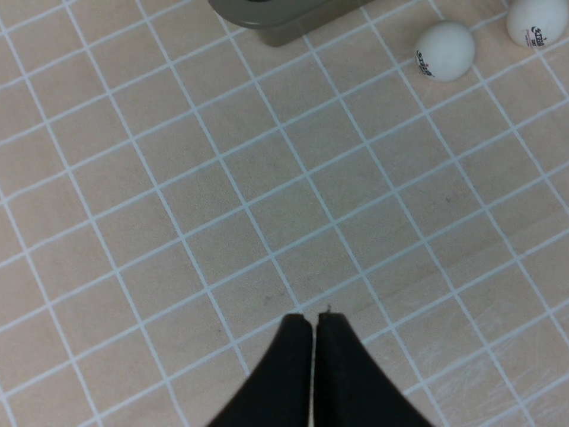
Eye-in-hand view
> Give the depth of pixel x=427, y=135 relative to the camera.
374 millimetres
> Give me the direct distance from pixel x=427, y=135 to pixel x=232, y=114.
138 millimetres
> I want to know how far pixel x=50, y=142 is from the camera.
381 millimetres
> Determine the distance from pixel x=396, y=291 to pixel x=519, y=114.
154 millimetres
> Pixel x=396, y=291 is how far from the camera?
351 millimetres
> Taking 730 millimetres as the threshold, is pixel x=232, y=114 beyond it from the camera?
No
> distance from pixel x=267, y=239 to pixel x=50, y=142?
166 millimetres
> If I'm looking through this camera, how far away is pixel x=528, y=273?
351 millimetres
